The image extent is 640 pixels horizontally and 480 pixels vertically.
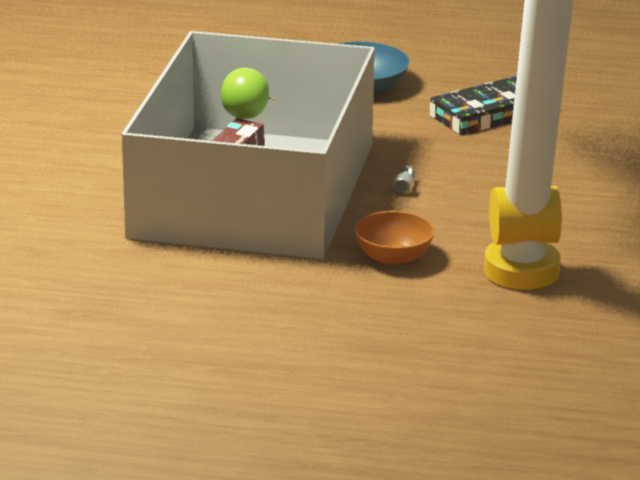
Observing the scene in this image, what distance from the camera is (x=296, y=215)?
10.498 feet

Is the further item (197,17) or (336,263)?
(197,17)

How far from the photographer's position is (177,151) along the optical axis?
3.190 metres

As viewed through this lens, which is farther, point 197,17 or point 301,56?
point 197,17

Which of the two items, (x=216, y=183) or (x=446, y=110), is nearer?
(x=216, y=183)

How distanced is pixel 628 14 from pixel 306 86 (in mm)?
820

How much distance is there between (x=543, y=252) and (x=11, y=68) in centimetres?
113.1

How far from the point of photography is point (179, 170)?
10.512 feet

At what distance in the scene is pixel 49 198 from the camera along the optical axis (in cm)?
338.8

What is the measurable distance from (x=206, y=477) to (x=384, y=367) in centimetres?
34.9

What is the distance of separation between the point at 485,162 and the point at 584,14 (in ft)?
2.210

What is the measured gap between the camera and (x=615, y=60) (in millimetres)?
3891

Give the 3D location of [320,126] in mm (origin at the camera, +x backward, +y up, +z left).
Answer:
(-3570, 183, -1)

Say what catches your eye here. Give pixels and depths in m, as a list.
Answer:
- box [476, 106]: 3.625 m

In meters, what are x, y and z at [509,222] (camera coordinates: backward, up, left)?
(-3.105, 0.025, -0.266)

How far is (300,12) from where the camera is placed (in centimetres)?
407.5

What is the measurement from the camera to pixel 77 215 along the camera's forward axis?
10.953ft

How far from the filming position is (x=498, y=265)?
10.312ft
